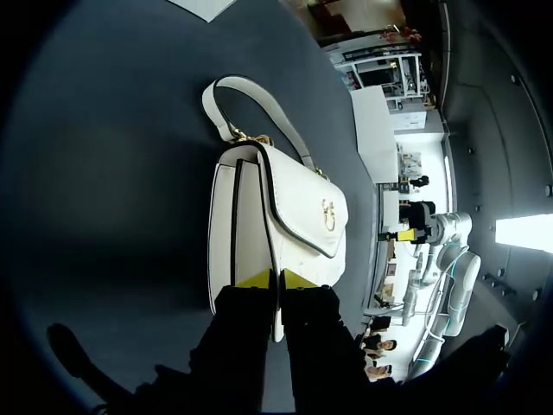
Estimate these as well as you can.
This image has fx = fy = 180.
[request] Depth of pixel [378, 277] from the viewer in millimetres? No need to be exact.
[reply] 1372mm.
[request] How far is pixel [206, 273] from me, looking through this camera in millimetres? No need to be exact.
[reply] 141mm.
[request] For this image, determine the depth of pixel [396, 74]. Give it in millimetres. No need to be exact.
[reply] 2240mm.
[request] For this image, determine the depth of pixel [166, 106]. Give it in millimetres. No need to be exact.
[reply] 110mm.
